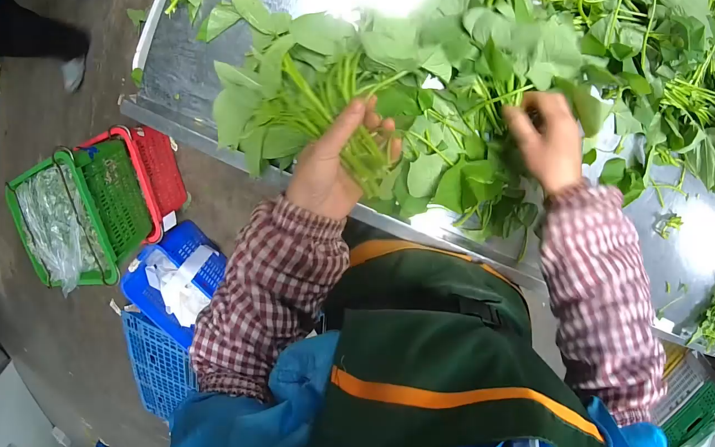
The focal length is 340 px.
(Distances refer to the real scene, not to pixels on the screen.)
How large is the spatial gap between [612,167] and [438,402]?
425mm

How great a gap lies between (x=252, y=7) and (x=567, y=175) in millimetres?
394

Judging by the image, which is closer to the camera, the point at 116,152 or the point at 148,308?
the point at 116,152

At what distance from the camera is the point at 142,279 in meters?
1.337

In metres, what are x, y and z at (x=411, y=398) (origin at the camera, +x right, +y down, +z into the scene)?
(0.032, 0.111, 0.195)

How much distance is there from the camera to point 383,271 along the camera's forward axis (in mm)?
395

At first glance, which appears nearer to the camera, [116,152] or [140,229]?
[116,152]

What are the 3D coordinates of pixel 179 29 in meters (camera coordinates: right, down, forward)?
(-0.249, -0.255, 0.362)

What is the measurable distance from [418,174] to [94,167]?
3.131ft

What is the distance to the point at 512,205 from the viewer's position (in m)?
0.422

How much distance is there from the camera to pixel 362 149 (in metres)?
0.293

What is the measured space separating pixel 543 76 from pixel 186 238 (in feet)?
4.356

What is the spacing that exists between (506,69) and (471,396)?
0.302 meters

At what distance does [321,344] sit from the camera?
24.1cm

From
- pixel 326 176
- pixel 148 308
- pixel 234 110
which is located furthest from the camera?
pixel 148 308

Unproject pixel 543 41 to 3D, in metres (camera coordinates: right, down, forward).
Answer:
(0.188, -0.184, 0.273)

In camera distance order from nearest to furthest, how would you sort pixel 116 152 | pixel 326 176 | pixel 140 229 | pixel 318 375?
pixel 318 375 → pixel 326 176 → pixel 116 152 → pixel 140 229

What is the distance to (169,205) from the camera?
114.6 centimetres

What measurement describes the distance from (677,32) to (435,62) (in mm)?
326

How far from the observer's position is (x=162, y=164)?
1.137 meters

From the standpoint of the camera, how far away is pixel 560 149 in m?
0.281

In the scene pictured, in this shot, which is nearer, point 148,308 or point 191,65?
point 191,65

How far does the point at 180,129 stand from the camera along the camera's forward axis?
1.267 feet
